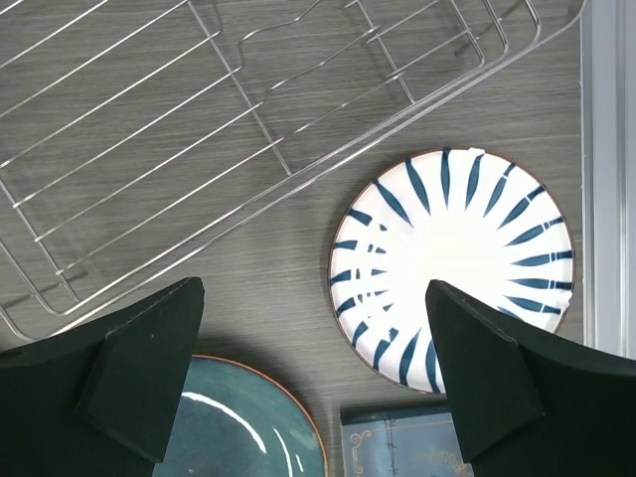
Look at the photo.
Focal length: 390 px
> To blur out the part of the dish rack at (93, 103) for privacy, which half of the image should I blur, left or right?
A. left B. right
A.
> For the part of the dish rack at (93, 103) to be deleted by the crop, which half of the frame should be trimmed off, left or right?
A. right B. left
B.
